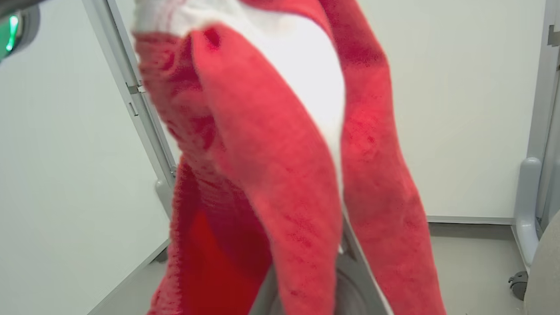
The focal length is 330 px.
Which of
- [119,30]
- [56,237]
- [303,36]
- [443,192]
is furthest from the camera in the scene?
[119,30]

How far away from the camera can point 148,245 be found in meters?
0.905

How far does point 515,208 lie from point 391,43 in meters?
0.479

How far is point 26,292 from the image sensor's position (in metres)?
0.639

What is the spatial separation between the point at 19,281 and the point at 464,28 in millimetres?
991

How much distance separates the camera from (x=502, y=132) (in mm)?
670

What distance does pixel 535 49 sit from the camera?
0.595 m

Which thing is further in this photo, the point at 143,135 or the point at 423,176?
the point at 143,135

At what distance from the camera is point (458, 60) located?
2.143 ft

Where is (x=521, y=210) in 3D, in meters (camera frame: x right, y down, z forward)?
(0.558, 0.122, 0.701)

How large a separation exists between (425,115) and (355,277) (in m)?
0.729

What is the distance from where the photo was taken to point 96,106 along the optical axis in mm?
795

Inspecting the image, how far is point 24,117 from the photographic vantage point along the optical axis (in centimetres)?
66.0

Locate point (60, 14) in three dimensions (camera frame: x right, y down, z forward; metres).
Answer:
(-0.460, -0.299, 0.731)

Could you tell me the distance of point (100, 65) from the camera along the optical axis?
0.811 meters

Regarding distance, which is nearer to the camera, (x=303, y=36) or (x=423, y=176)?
(x=303, y=36)

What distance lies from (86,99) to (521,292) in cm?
102.4

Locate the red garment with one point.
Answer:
(280, 164)
